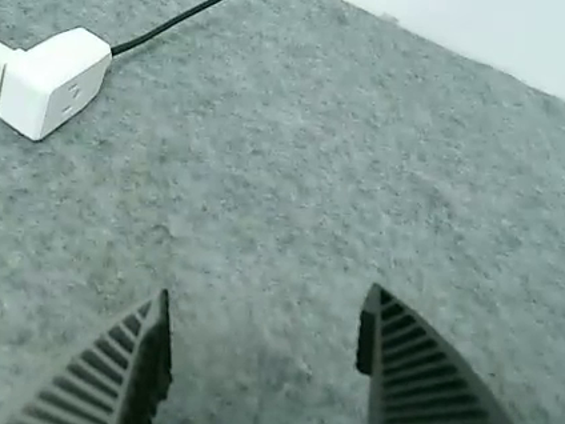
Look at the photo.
Ranking pixel (463, 423) and pixel (276, 128) by distance from the camera, which comes out farther?
Answer: Pixel (276, 128).
how far is it pixel (231, 330) to pixel (248, 282)
[m]
Answer: 0.021 metres.
Estimate the distance from the camera to pixel (248, 282). [m]
Answer: 0.215 metres.
Pick the farther one: pixel (383, 331) or pixel (213, 320).
Answer: Pixel (213, 320).
Is the camera more than 0.3 metres away from pixel (231, 330)?
Answer: No.
What is the direct line distance between pixel (276, 128) and pixel (463, 423)? [m]
Answer: 0.191 metres.
Camera distance of pixel (95, 140)? [m]
Answer: 0.214 metres.
